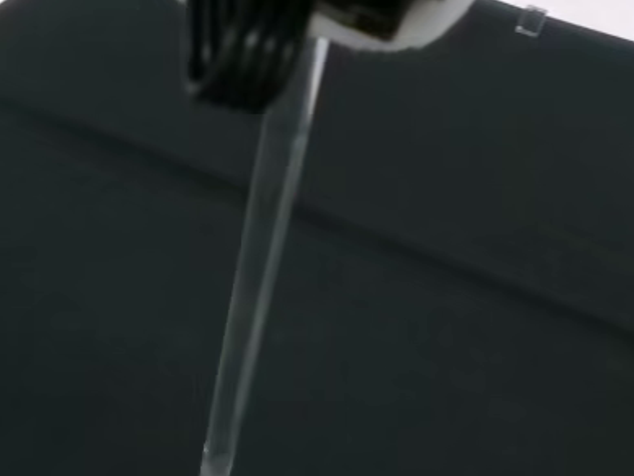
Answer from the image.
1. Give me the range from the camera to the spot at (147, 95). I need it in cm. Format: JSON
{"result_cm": 65.1}
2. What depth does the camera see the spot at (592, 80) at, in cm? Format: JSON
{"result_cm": 75.0}
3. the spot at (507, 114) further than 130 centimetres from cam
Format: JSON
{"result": false}
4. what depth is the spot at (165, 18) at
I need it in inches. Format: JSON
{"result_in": 28.5}
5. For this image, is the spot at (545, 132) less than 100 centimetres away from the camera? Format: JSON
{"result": true}
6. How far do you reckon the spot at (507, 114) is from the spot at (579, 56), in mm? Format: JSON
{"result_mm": 116}
